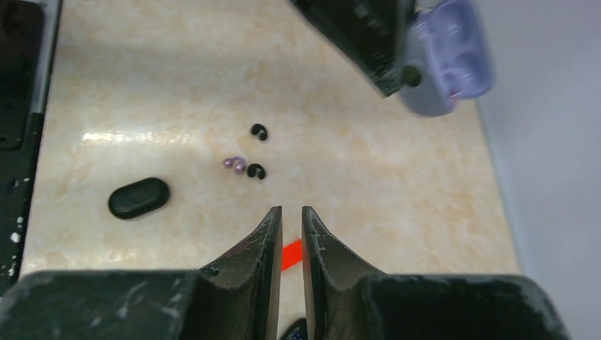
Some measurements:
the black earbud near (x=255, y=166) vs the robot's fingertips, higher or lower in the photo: higher
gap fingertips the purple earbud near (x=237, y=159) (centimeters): 29
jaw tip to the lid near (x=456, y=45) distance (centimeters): 14
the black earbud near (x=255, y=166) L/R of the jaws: left
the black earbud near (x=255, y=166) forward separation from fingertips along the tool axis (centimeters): 20
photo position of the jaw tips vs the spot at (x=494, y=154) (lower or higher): lower
